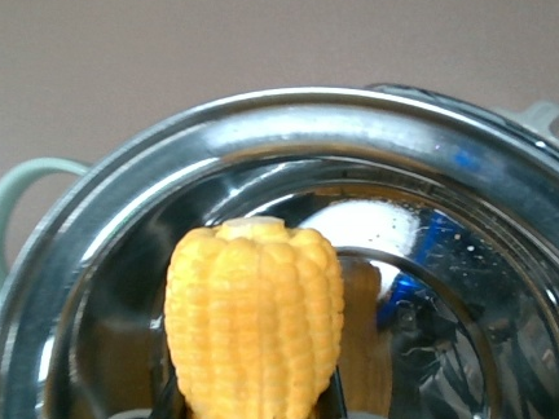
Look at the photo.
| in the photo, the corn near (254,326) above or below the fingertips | above |
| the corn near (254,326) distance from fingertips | 2.0 inches |
